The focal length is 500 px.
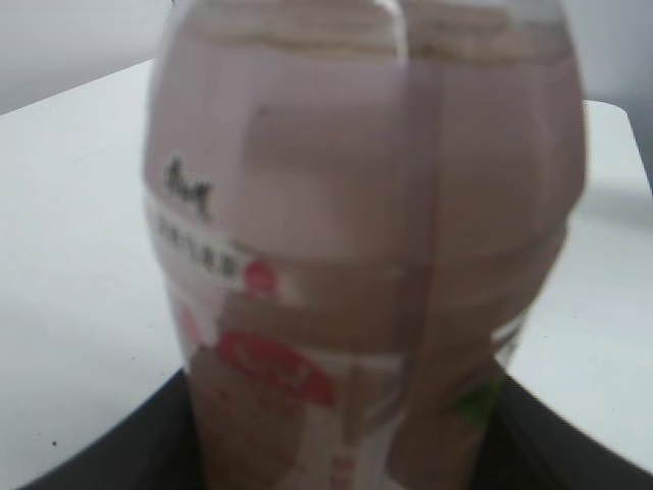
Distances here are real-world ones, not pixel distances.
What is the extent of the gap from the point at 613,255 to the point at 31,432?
11.09 inches

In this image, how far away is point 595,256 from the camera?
0.272 meters

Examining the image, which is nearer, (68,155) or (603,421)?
(603,421)

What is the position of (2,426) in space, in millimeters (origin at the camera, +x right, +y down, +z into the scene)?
(-119, 71, 183)

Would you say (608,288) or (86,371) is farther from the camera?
(608,288)

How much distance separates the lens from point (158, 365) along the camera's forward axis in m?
0.210

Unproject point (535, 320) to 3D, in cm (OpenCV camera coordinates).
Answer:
(9.6, 4.2, 23.6)

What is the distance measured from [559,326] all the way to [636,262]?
0.234 ft

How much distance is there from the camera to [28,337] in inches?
8.52

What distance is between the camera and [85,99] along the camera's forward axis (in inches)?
16.02

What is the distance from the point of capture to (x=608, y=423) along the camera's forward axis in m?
0.193

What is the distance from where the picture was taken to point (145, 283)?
0.816ft

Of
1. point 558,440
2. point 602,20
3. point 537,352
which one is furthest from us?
point 602,20

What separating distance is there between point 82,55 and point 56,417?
0.389 metres

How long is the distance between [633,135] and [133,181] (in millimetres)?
365

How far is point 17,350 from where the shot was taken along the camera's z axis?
0.691ft

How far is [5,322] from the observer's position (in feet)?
0.729
